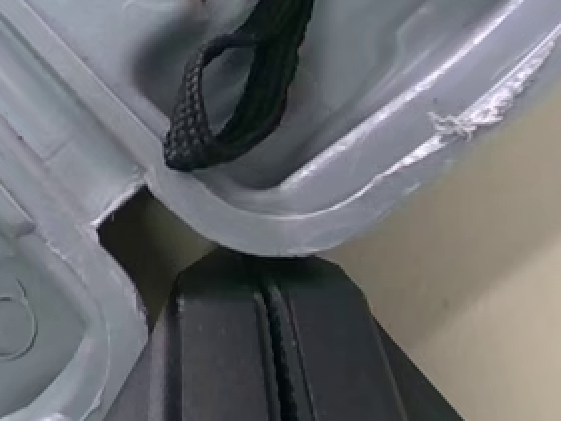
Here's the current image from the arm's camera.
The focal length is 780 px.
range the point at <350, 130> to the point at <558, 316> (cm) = 3.5
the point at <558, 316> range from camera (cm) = 10.4
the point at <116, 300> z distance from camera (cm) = 8.2
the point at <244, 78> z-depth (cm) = 9.5
